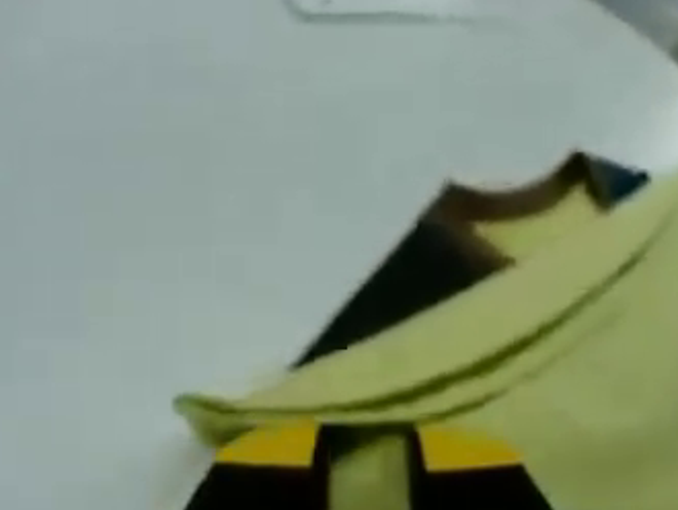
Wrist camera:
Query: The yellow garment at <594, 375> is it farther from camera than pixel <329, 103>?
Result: Nope.
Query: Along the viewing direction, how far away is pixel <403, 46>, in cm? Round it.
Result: It's 30 cm away.
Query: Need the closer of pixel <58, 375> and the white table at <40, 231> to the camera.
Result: Pixel <58, 375> is the nearer one.
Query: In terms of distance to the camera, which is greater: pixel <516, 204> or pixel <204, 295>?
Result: I'd go with pixel <516, 204>.
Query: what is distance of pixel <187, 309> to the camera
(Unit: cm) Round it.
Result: 15 cm, roughly.
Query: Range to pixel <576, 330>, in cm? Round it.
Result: It's 16 cm away.
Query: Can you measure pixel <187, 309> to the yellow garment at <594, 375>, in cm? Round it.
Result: roughly 16 cm
